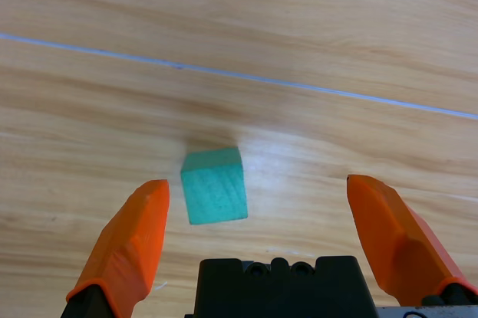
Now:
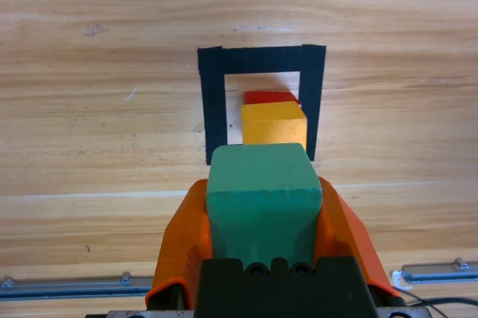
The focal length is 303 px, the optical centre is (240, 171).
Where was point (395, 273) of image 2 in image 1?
out of view
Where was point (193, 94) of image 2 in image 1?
hidden
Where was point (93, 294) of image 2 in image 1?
out of view
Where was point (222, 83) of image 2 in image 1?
hidden
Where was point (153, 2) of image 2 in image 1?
hidden
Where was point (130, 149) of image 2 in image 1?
out of view
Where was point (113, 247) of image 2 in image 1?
out of view
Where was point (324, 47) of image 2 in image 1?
hidden
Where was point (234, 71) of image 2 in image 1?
hidden
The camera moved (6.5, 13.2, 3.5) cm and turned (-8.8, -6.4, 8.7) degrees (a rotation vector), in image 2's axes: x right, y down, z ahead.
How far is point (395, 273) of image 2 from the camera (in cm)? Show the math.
In image 1: out of view, so can't triangulate
Estimated depth ≈ 36.0 cm
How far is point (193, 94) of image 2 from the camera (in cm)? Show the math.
In image 1: hidden, so can't triangulate
Estimated depth ≈ 25.4 cm
